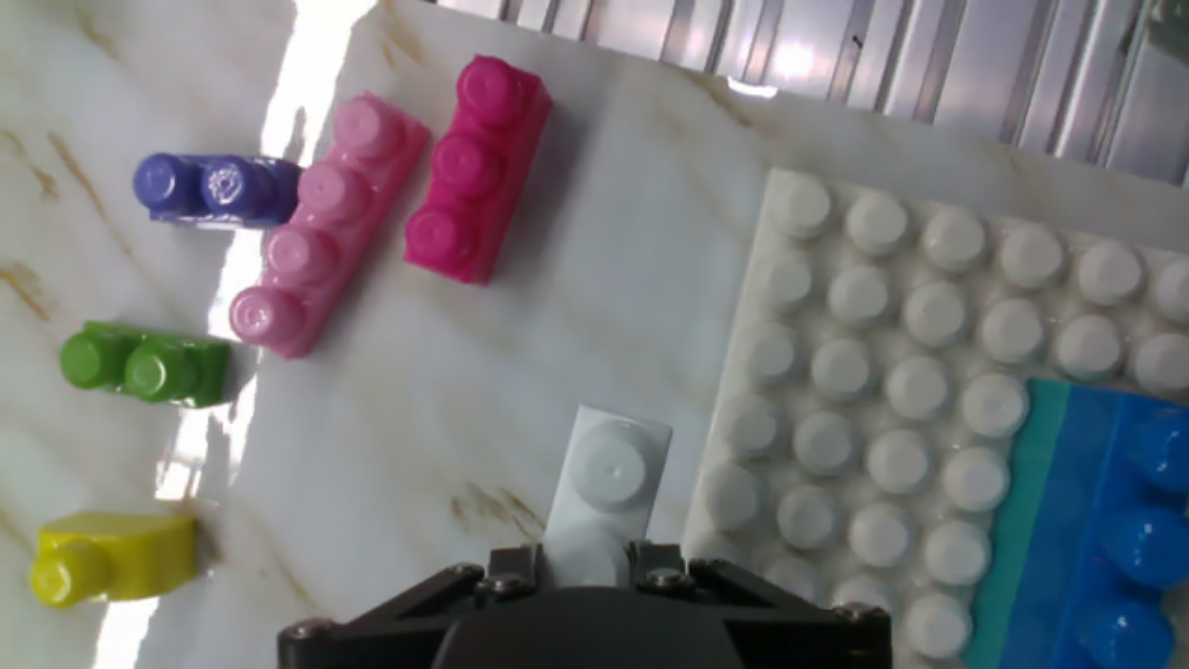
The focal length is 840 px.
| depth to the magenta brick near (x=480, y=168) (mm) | 339 |
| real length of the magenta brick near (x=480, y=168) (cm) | 8.9 |
